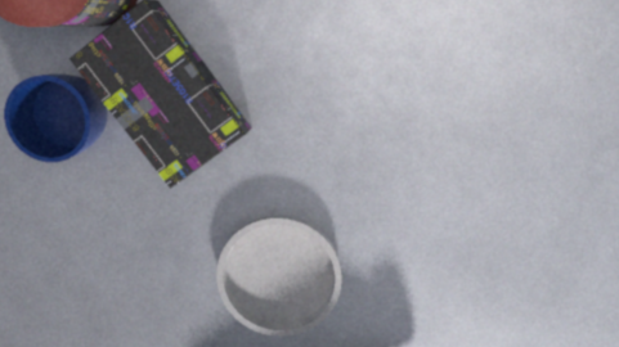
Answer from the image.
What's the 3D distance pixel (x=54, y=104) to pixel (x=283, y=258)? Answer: 18 centimeters
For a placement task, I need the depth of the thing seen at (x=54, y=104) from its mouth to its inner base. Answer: 3 centimeters
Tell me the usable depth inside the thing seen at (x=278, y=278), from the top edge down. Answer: 1 centimeter
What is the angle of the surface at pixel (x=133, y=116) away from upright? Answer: 90°
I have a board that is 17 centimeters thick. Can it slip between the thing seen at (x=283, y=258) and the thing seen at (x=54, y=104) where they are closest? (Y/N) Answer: N
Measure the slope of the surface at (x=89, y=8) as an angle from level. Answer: 90°
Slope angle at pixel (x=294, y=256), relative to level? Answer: 0°
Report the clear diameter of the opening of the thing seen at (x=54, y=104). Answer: 5 centimeters
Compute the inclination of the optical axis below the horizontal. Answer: 77°
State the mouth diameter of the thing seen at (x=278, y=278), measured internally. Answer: 8 centimeters
